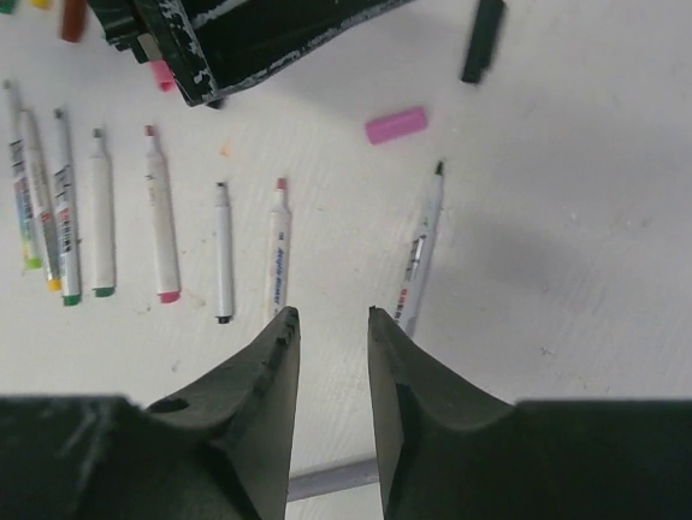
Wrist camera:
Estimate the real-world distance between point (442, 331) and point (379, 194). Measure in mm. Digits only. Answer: 81
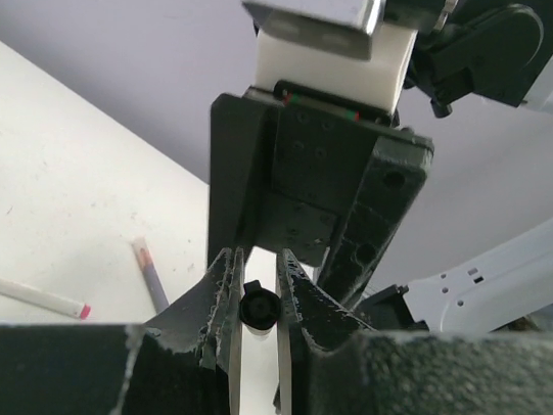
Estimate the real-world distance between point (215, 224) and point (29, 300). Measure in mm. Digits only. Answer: 240
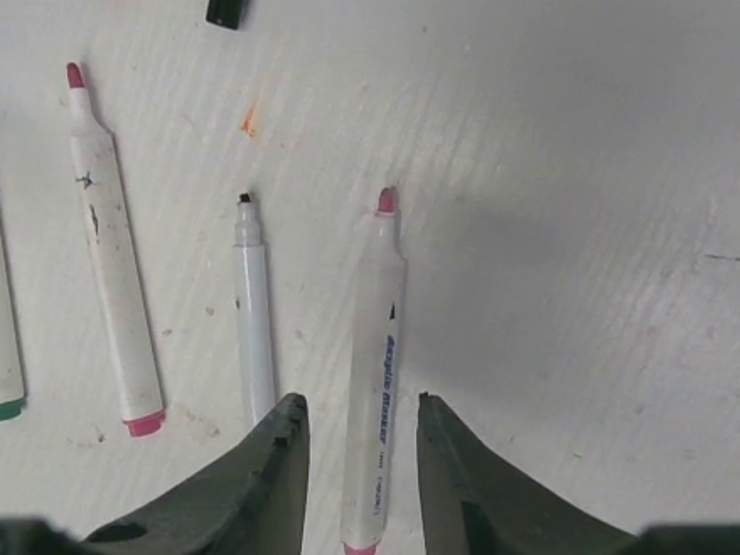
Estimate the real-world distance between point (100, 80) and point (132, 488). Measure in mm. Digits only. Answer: 131
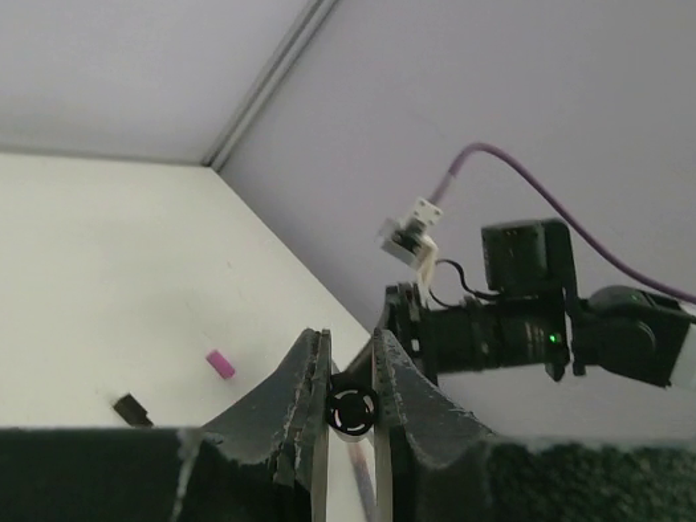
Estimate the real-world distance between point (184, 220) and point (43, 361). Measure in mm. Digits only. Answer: 323
